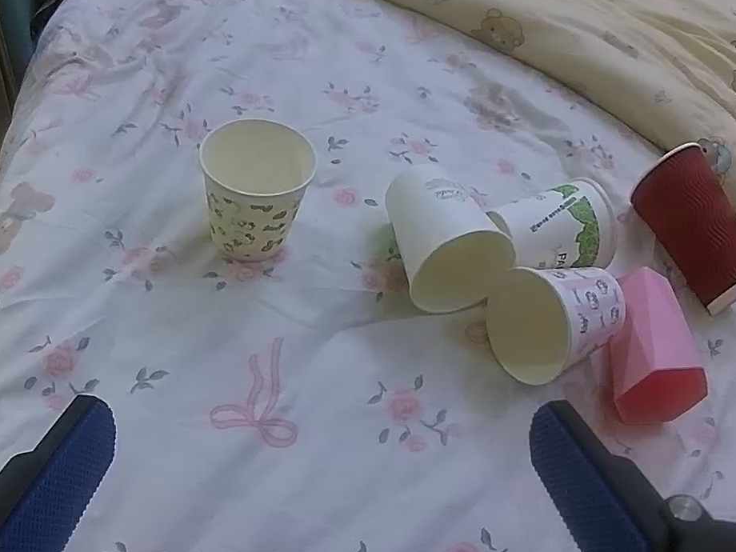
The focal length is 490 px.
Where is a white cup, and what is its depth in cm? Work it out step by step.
Pixel: (258, 165)
Edges: (252, 119), (273, 256)
Span in pixels = √((273 - 252)² + (256 - 119)²) = 139 px
True span ≈ 8.8 cm
Distance = focal length · true span / span in pixels = 490 · 8.8 / 139 = 31.0 cm
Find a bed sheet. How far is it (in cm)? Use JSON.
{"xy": [319, 533], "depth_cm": 21.5}
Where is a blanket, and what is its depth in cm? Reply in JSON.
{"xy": [653, 31], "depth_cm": 52.8}
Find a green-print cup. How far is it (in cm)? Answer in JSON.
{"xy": [564, 226], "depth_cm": 29.0}
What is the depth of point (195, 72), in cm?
43.7
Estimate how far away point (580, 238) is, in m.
0.291
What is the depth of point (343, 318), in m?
0.298
